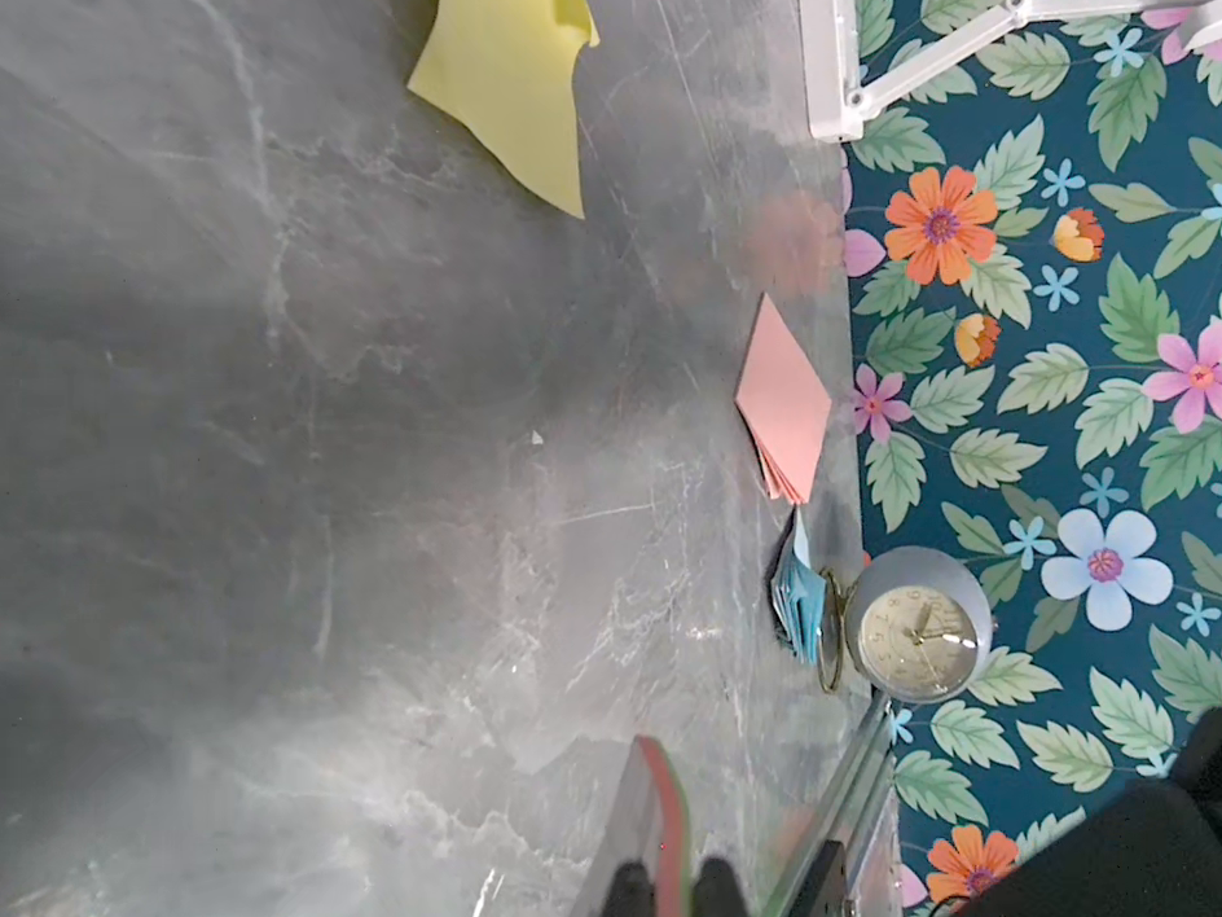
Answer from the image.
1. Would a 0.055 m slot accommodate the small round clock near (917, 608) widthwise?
No
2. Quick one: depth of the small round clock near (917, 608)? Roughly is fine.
About 0.52 m
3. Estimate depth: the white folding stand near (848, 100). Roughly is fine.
About 0.57 m
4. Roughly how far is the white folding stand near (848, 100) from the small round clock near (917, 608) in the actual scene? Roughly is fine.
About 0.31 m
